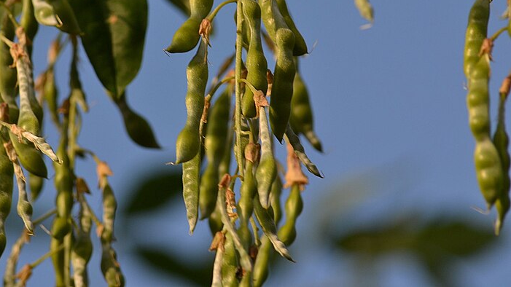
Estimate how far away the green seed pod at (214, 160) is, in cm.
175.7
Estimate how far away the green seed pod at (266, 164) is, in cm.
164.6
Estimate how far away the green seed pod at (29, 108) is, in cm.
169.6
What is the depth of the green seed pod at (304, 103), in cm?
178.0
